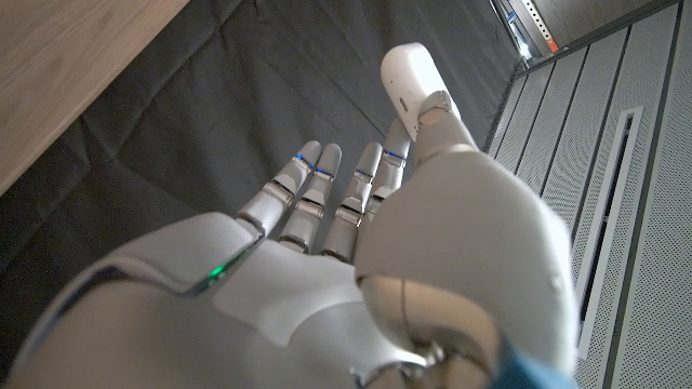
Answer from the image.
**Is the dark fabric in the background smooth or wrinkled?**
The dark fabric is wrinkled, with visible creases.

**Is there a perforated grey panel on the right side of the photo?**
Yes, there is a grey panel covered in small holes on the right.

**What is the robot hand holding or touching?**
A small, white, rounded object at its fingertips.

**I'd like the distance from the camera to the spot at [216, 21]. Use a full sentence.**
From the lens, the spot at [216, 21] is about 44.3 centimeters away.

